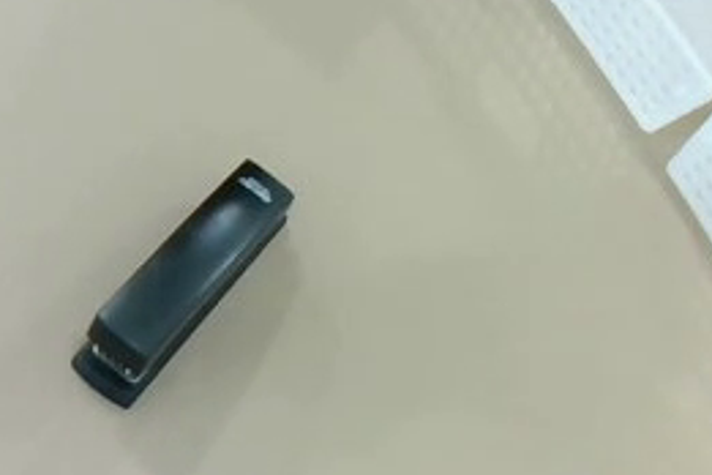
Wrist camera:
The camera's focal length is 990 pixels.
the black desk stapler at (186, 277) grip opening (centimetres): 3
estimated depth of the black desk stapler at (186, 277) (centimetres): 39
